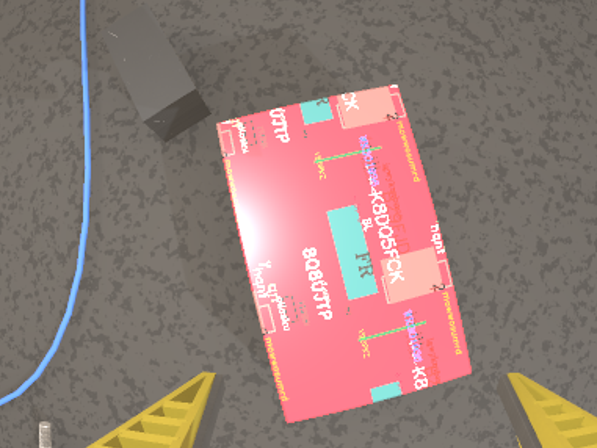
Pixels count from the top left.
Query: The block seen at (154, 74) — depth, in centimetres?
Result: 19.0
Query: What distance is the box seen at (342, 251) from the camera at, in centimetres?
Result: 15.7
Query: how far between the block seen at (154, 74) and the box seen at (342, 251)
Measure in centimetres.
Result: 12.6
Query: Tell me the distance from the camera to pixel (289, 223). Measure in centimetres.
Result: 15.9
